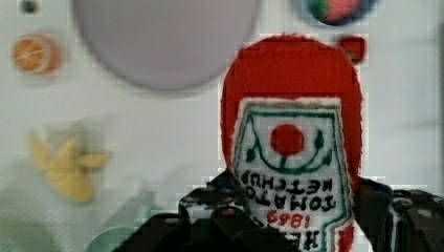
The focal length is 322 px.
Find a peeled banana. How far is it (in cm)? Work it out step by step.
Pixel: (65, 166)
Endpoints: (52, 186), (75, 138)
Apparent span = √((75 − 52)² + (186 − 138)²) = 53 px
Actual span ≈ 7.6 cm
Distance from the camera = focal length × actual span / apparent span = 322 × 7.6 / 53 = 46.2 cm
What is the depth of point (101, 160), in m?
0.465
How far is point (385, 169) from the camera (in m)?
0.443
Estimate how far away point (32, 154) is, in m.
0.473
